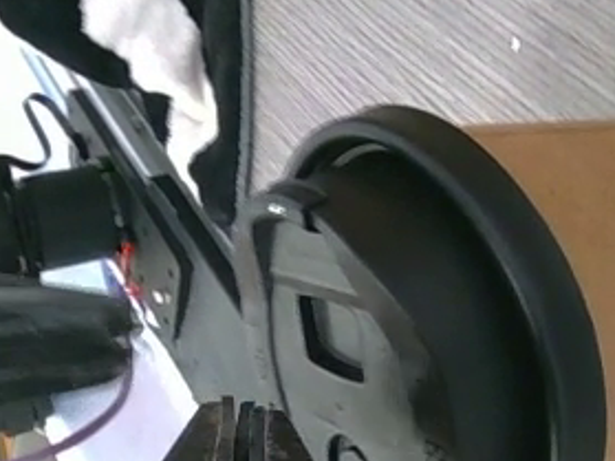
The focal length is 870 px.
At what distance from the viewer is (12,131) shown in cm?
83.8

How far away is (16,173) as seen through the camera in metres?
0.554

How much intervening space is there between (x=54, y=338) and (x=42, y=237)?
1.328 ft

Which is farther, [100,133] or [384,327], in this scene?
[100,133]

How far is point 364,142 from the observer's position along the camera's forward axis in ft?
0.494

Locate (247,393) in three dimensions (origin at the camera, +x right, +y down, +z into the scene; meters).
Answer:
(-0.032, 0.088, 0.456)

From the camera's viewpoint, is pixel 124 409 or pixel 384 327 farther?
pixel 124 409

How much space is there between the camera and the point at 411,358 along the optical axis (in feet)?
0.425

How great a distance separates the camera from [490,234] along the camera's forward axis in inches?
5.01

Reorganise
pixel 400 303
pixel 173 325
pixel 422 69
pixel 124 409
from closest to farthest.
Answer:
1. pixel 400 303
2. pixel 422 69
3. pixel 173 325
4. pixel 124 409

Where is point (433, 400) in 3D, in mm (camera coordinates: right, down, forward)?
(19, 25, 128)

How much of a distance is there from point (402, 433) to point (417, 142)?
0.046 m

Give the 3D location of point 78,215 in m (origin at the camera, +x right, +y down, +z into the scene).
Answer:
(-0.143, -0.009, 0.534)

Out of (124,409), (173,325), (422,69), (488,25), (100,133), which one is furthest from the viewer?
(124,409)

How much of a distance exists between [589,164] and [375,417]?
0.186ft

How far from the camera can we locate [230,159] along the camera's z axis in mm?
407

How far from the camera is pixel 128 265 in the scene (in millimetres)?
560

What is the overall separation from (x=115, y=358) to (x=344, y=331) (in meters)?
0.040

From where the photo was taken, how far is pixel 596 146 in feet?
0.522

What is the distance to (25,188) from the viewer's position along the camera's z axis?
523 mm

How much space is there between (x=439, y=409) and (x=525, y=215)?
0.102ft

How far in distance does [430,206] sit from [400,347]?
2.2 centimetres

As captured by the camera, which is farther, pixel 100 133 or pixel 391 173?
pixel 100 133
